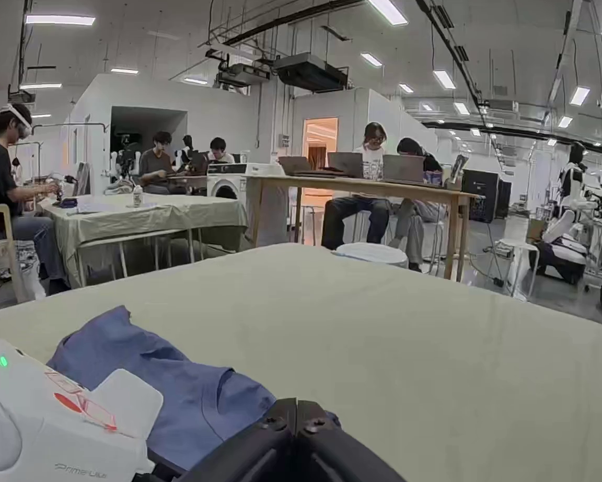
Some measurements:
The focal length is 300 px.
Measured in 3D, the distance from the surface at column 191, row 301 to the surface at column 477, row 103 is 8.8 m.
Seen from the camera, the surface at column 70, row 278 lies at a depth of 1.2 m.
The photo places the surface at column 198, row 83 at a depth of 6.8 m.
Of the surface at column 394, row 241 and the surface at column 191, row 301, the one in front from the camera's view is the surface at column 191, row 301.
